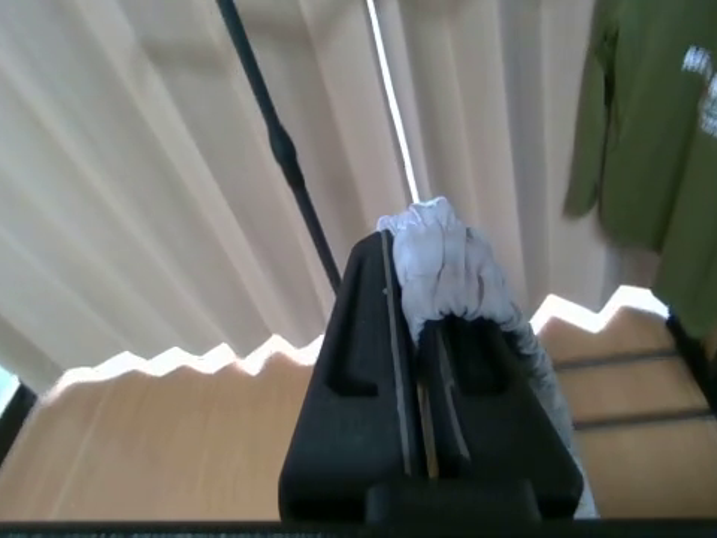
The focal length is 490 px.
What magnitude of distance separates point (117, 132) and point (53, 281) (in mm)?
555

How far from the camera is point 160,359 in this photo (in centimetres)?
158.6

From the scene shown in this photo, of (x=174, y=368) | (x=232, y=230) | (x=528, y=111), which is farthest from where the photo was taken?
(x=174, y=368)

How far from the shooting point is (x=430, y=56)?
852mm

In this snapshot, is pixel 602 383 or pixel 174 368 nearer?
pixel 602 383

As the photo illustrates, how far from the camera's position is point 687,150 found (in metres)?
0.708

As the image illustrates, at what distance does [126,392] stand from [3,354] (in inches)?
14.91

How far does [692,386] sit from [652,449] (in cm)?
18.8

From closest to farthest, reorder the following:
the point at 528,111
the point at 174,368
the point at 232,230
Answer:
the point at 528,111, the point at 232,230, the point at 174,368

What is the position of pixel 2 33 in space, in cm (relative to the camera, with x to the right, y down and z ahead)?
(-60.5, -40.0, 83.8)

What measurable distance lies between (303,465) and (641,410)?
1.269 meters

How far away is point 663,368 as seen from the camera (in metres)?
1.162

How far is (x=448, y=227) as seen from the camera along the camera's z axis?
0.381ft

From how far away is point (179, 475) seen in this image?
1.371 m

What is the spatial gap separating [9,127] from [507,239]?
1.071m

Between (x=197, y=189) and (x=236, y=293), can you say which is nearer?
(x=197, y=189)

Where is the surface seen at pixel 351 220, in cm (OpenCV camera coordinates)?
(-1.4, -11.4, 115.9)

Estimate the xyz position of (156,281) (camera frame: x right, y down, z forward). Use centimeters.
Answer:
(-53.2, 3.3, 130.2)

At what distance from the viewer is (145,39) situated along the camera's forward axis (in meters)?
0.824

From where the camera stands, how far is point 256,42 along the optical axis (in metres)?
0.833

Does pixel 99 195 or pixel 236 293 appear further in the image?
pixel 236 293

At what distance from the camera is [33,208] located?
3.678 feet

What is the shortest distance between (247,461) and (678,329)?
1.166 metres
